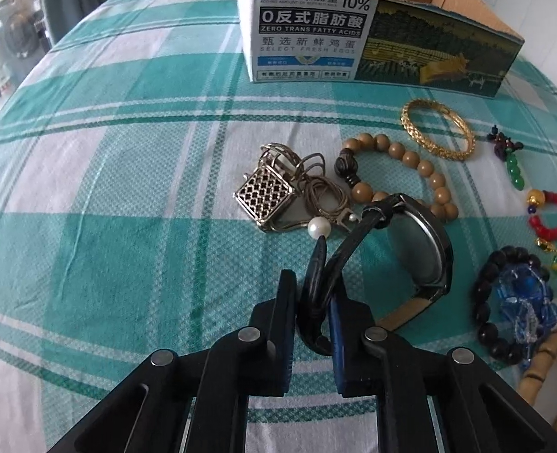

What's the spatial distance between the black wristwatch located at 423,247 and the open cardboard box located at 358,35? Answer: Roughly 16.2 centimeters.
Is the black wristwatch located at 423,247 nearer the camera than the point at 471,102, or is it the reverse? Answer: Should be the black wristwatch located at 423,247.
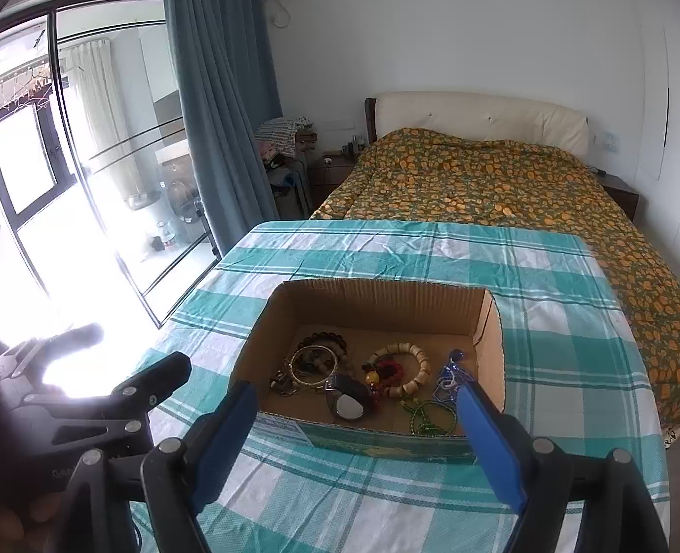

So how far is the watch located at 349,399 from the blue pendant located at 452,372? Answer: About 13.7 centimeters.
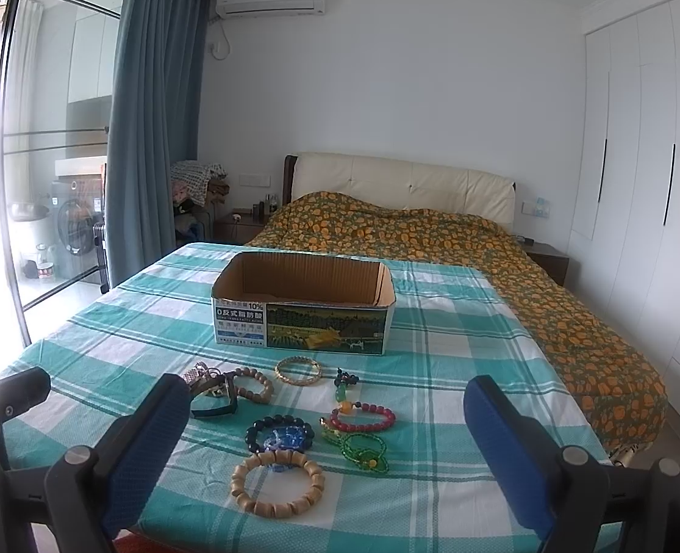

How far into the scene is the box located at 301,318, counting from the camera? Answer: Its depth is about 56.8 centimeters.
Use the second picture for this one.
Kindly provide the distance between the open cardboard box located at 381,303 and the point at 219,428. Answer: approx 34.6 centimeters
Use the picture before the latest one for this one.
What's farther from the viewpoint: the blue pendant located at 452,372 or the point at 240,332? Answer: That would be the point at 240,332.
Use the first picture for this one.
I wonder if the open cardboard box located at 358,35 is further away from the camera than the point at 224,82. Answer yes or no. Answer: No
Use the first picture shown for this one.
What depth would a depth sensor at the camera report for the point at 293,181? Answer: The point at 293,181 sits about 14.5 centimeters away.
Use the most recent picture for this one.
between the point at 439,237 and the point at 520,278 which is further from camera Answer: That would be the point at 439,237.
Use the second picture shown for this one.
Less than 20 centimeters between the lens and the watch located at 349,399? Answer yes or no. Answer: No
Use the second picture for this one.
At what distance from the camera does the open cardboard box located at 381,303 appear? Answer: Approximately 41.8 centimeters.
